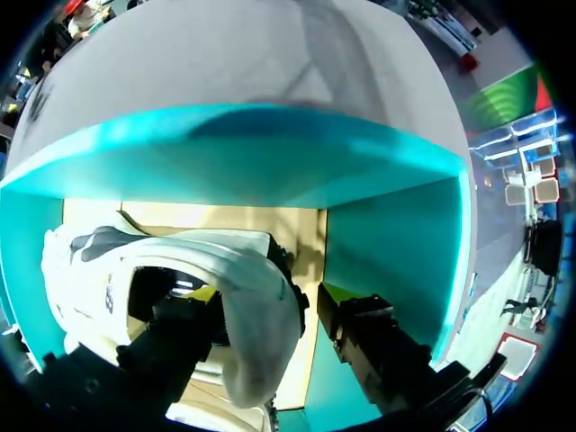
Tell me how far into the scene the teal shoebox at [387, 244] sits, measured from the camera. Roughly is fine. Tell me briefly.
It's 84mm away.
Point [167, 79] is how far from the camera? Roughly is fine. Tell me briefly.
Somewhere near 165mm.
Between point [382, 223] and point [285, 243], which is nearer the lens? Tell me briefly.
It looks like point [382, 223] is nearer.
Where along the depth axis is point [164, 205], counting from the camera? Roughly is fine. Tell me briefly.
Roughly 156mm from the viewpoint.
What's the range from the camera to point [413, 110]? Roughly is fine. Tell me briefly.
204mm from the camera.
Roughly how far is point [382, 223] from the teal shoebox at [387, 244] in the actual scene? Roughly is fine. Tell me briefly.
My estimate is 11mm.
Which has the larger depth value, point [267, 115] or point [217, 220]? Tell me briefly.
Point [217, 220].
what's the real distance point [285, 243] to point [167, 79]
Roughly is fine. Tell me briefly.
248mm or so.
